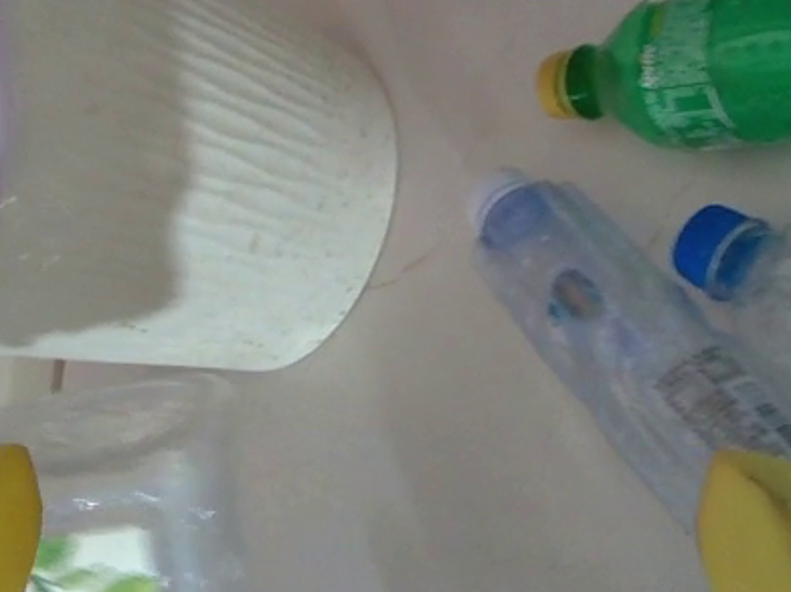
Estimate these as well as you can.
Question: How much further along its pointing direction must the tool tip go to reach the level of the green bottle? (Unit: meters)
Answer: 0.171 metres

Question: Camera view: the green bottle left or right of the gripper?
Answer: right

